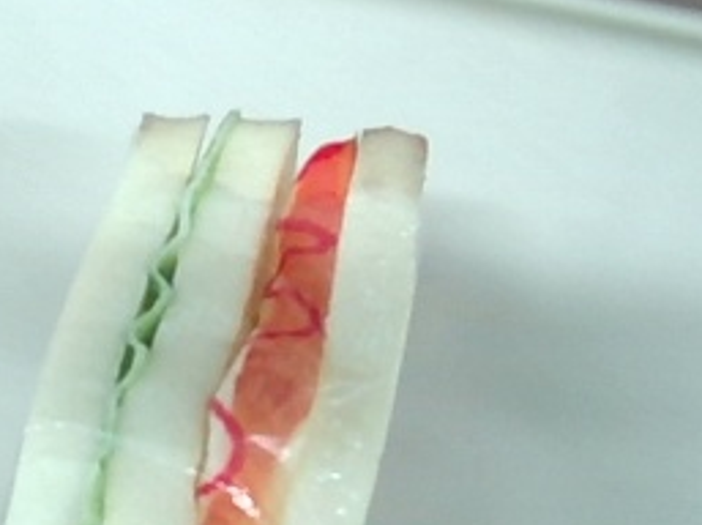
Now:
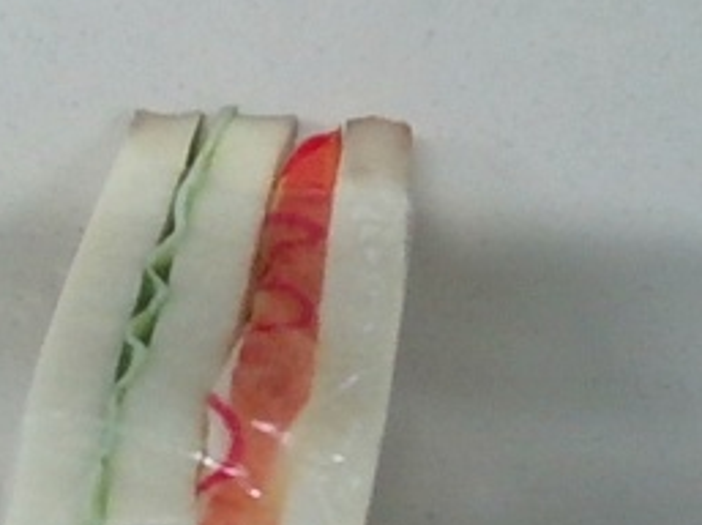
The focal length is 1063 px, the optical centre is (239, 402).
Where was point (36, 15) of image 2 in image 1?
[431, 247]
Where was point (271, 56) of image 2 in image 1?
[597, 285]
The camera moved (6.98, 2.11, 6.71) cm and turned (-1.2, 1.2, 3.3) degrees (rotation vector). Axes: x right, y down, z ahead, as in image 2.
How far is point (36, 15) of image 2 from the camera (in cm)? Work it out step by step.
Same point in image 1: (431, 247)
Lens distortion: small
With the camera's turn undone = (431, 247) rotated by (1.2, -1.2, -3.3) degrees = (399, 215)
Shift in x = 399 - 36 = 363 px
Pixels from centre = 399 - 239 = 160 px
Depth = (focal length · move right - pixels from centre · move ahead) / shift = (1063 · 6.98 - 160 · 6.71) / 363 = (7419.74 - 1073.6) / 363 = 6346.14 / 363 = 17.5 cm
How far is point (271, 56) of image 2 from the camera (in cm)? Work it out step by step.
Same point in image 1: (597, 285)
Lens distortion: small
With the camera's turn undone = (597, 285) rotated by (1.2, -1.2, -3.3) degrees = (565, 244)
Shift in x = 565 - 271 = 294 px
Pixels from centre = 565 - 239 = 326 px
Depth = (focal length · move right - pixels from centre · move ahead) / shift = (1063 · 6.98 - 326 · 6.71) / 294 = (7419.74 - 2187.46) / 294 = 5232.28 / 294 = 17.8 cm
